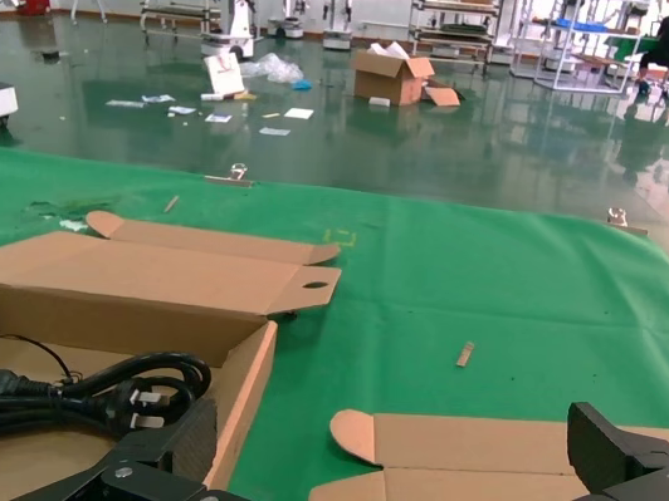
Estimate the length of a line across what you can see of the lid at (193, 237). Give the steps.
Physical span: about 29.2 cm
Endpoints: (87, 222), (334, 257)
Span in the image = sqrt((334 - 87)^2 + (257 - 222)^2) = 249 px
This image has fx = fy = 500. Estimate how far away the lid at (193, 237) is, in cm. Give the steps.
Distance = focal length * physical span / span in the image = 500 * 29.2 / 249 = 58.6 cm
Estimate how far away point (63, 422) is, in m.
0.339
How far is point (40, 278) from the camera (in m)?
0.418
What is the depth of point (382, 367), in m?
0.421
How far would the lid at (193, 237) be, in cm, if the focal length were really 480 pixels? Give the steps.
Distance = focal length * physical span / span in the image = 480 * 29.2 / 249 = 56.3 cm
